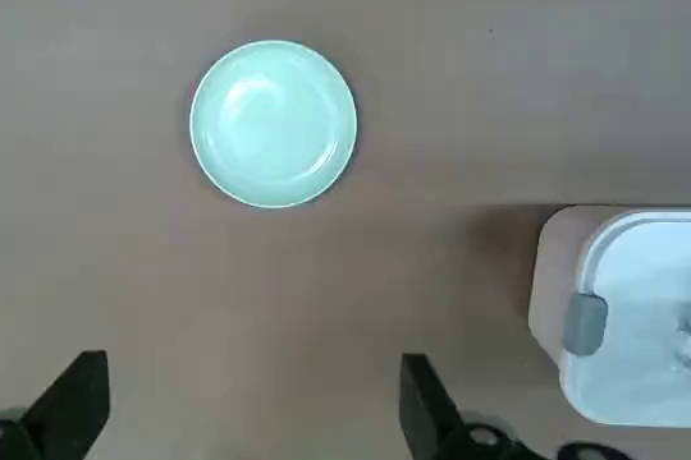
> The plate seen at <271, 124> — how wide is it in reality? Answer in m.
0.201 m
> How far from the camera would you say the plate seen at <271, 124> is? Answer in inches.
24.0 in
